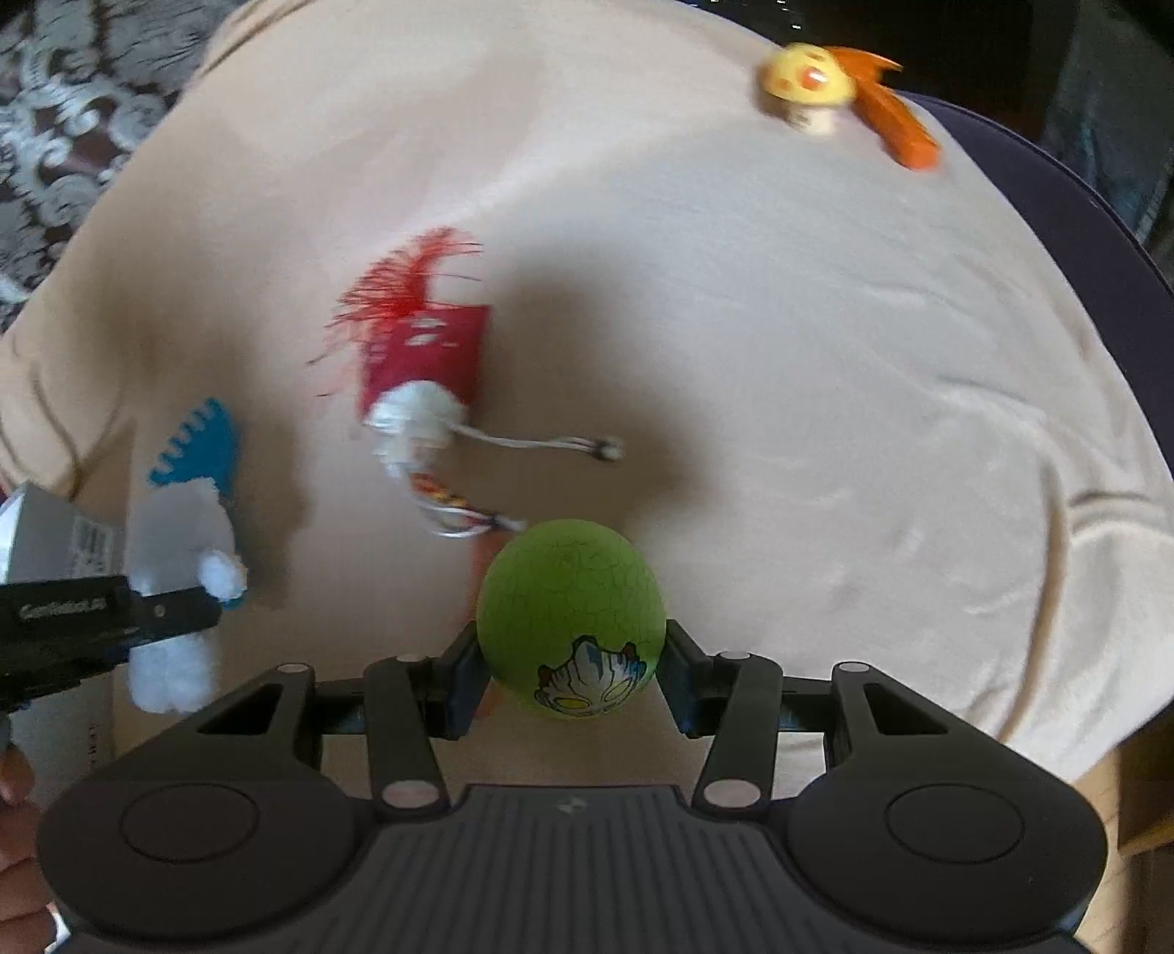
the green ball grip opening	41 millimeters
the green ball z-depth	104 millimeters
